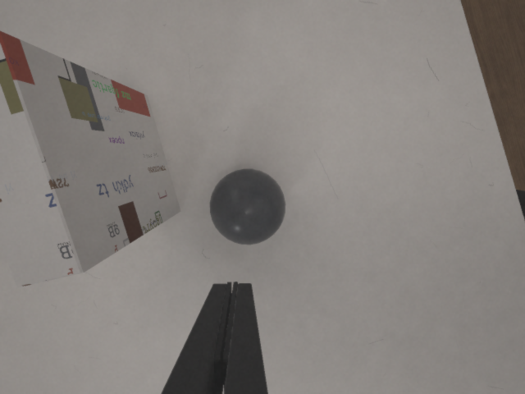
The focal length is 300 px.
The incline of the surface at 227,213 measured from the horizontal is 24 deg.
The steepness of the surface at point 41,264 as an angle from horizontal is 0 deg.
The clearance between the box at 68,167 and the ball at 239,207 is 3.3 cm.
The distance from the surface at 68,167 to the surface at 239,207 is 9.7 cm.
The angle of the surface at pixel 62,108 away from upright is 0 deg.
